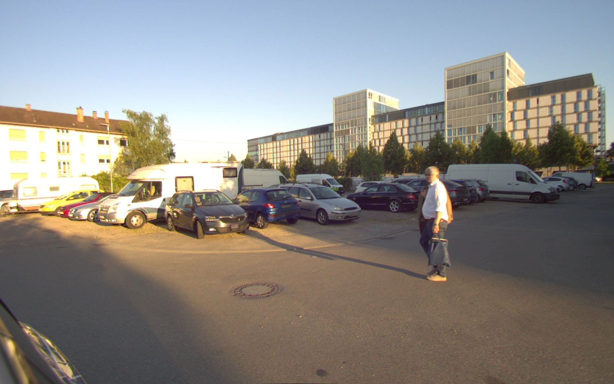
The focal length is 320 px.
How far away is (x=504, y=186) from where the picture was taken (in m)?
21.6

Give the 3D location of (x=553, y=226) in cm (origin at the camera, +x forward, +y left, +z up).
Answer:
(1051, -829, -113)

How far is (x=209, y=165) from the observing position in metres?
15.1

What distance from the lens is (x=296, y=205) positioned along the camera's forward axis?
12.0 meters

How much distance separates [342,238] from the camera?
952cm

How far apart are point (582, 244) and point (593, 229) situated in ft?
11.4

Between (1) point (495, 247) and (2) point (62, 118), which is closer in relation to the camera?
(1) point (495, 247)

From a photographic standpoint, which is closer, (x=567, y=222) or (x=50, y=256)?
(x=50, y=256)

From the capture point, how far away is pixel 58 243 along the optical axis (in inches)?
388

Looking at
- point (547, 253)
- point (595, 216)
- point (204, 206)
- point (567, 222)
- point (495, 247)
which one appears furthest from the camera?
point (595, 216)

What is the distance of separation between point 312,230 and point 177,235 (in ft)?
14.8

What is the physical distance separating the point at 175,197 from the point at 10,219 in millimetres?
15411

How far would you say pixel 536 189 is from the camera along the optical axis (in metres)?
20.4

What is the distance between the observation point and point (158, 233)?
11196 millimetres

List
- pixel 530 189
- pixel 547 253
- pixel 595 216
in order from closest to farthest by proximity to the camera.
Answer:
pixel 547 253
pixel 595 216
pixel 530 189

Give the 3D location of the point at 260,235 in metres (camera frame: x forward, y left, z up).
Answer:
(10.15, 1.34, -1.39)

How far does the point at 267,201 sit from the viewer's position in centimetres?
1136

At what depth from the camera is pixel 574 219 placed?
39.0ft

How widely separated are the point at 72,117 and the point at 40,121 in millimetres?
5212

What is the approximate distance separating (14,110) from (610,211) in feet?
208

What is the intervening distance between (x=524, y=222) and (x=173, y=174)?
45.5 ft

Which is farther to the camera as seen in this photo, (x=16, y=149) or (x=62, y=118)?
(x=62, y=118)

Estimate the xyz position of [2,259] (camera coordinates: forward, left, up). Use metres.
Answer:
(7.28, 6.84, -1.51)
